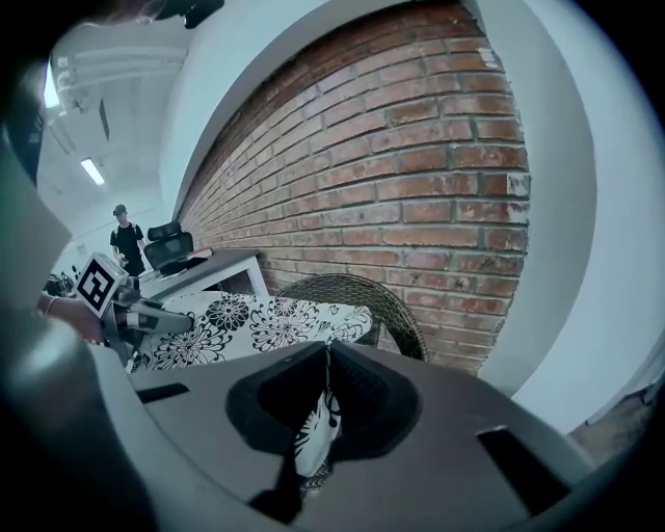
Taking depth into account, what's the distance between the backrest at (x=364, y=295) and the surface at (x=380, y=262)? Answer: Roughly 10.8 cm
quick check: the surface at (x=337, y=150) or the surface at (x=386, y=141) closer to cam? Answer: The surface at (x=386, y=141)
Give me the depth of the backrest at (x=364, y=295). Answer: Roughly 43.9 cm
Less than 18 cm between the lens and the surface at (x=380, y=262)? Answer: No
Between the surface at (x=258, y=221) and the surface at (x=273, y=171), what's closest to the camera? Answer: The surface at (x=273, y=171)
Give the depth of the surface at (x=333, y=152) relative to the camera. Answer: Roughly 39.1 cm
